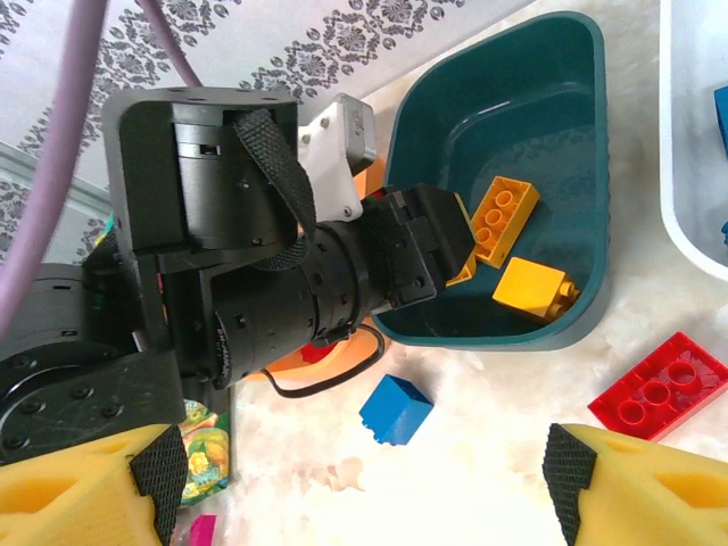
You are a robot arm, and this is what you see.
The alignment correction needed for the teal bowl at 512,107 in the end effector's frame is 5.1 inches to the right and 1.5 inches up.
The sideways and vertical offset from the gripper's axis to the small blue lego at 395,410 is 0.9 inches to the right and 6.1 inches down.
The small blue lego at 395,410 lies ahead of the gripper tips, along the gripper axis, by 7.1 inches.
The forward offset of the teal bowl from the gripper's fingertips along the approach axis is 13.5 inches.
